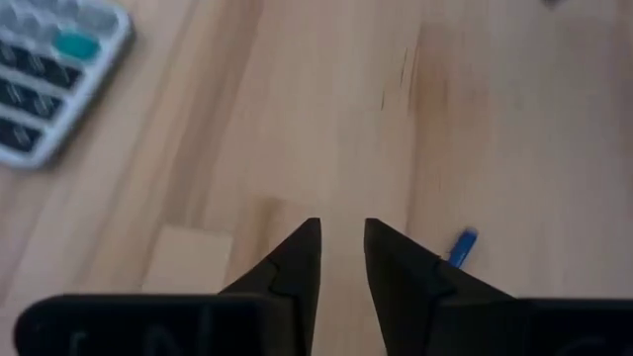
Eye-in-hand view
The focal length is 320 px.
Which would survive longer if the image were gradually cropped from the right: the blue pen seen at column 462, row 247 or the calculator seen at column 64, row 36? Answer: the calculator
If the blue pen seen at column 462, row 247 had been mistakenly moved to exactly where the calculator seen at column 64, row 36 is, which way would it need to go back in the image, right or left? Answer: right
